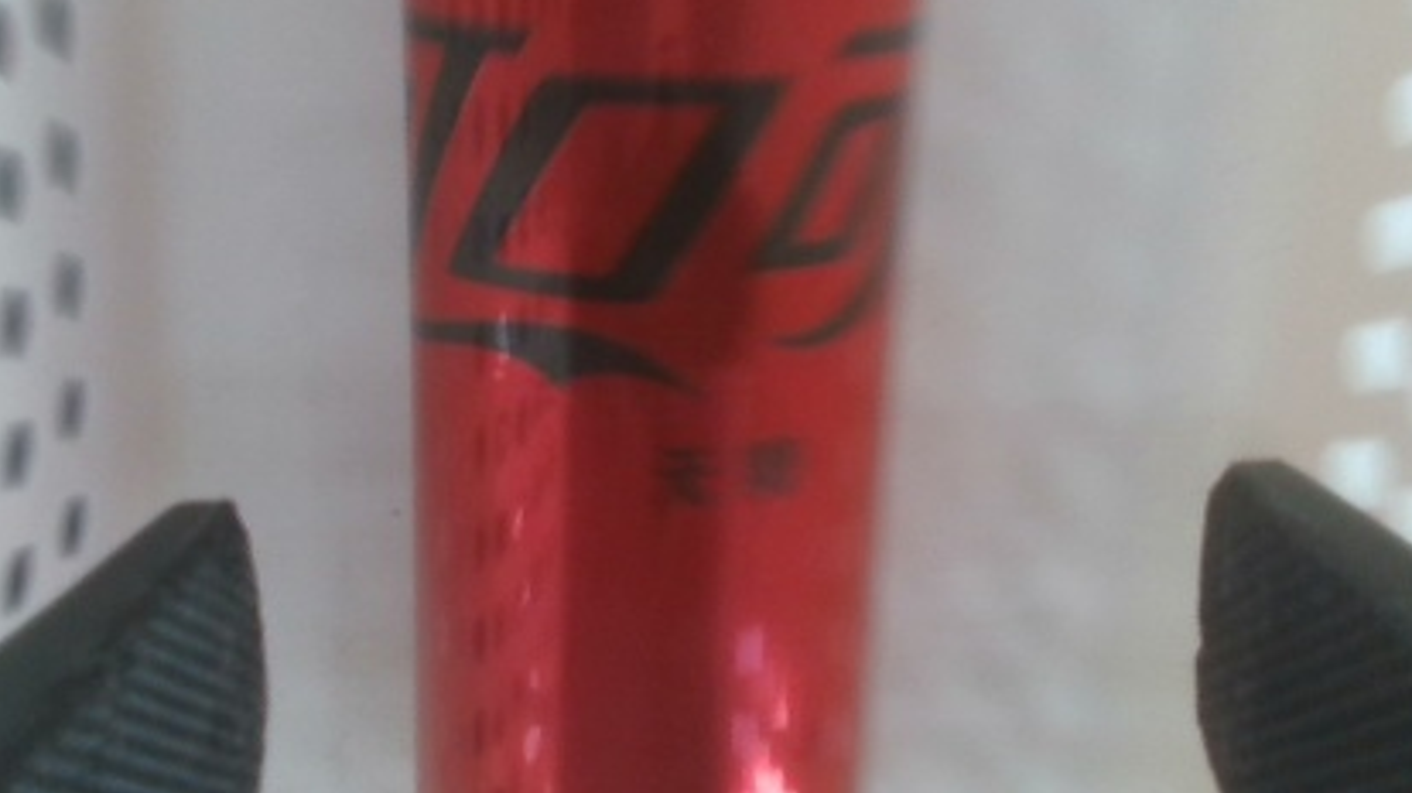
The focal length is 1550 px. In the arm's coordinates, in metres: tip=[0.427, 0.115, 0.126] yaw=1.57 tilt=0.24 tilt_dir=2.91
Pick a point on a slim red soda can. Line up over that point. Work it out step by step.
Slim red soda can: pixel (661, 244)
Spot straight below the gripper: (704, 439)
Error right in the image ≈ -0.004 m
Error up in the image ≈ 0.022 m
Image right, in the arm's axes = (cos(yaw), sin(yaw)) = (cos(1.57), sin(1.57)) = (0.001, 1.000)
Image up, in the arm's axes = (-sin(yaw), cos(yaw)) = (-1.000, 0.001)
Move = error right · image right + error up · image up = -0.004 · (0.001, 1.000) + 0.022 · (-1.000, 0.001) = (-0.022, -0.004) m
Goal = tip + move = (0.427, 0.115) + (-0.022, -0.004) = (0.405, 0.111) m
Length of the move = √((-0.022)² + (-0.004)²) = 0.022 m
Lined up before the move (within 0.02 m)? 0.022 ≥ 0.02, so no
